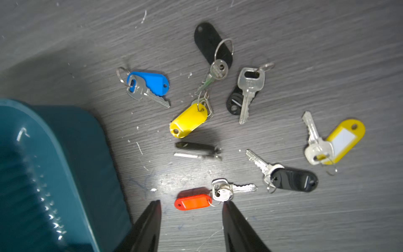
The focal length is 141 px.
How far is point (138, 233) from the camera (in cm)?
7.1
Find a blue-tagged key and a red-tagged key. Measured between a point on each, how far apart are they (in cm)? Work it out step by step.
Blue-tagged key: at (150, 83), depth ~ 15.9 cm
Red-tagged key: at (193, 201), depth ~ 17.7 cm
Offset across the image ~ 14.2 cm
Depth offset = 17.7 - 15.9 = 1.8 cm
Straight-line distance = sqrt(offset across the image**2 + depth offset**2) = sqrt(14.2**2 + 1.8**2) = 14.3 cm
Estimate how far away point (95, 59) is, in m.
0.166
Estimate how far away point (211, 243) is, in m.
0.197
